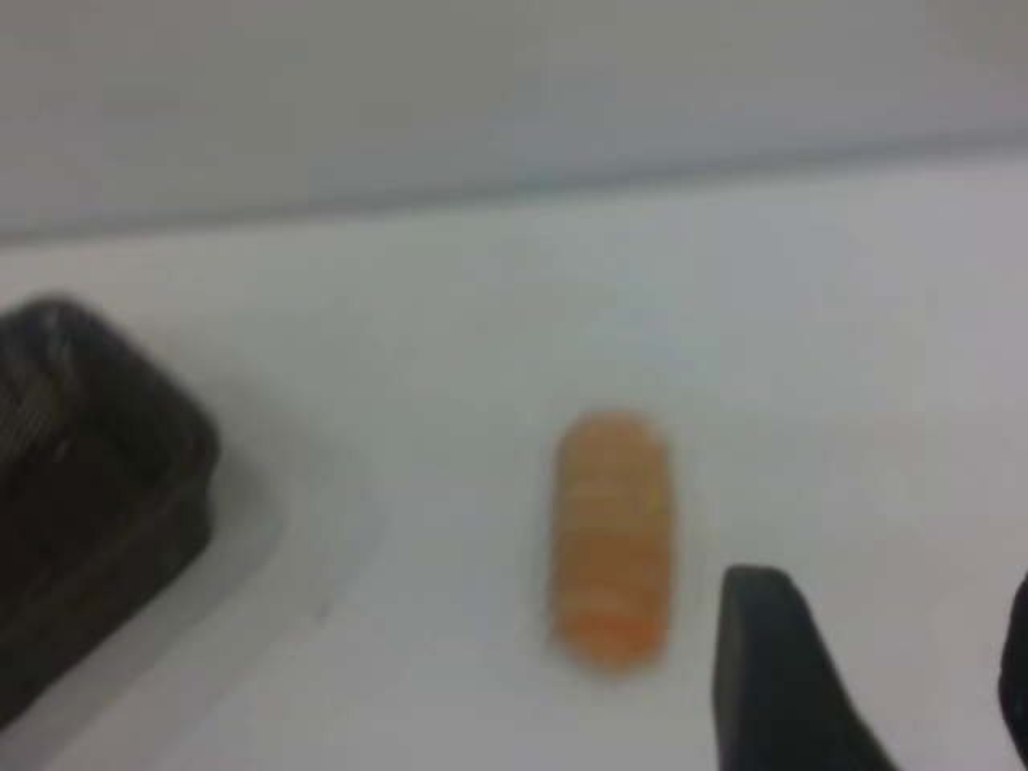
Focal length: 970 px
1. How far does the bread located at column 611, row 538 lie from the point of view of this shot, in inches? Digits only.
18.9
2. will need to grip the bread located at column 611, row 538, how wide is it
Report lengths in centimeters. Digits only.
6.0
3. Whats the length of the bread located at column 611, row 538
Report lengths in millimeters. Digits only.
137
